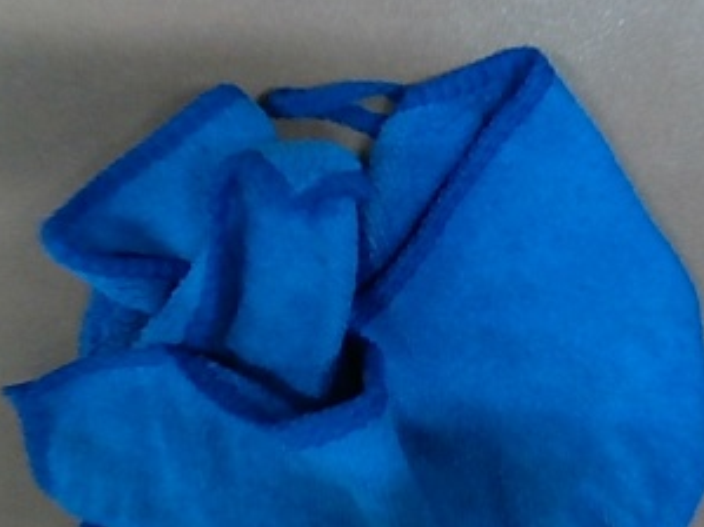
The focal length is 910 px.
[INFO] which farther the wad at <377, 387> vs point <57, 45>: point <57, 45>
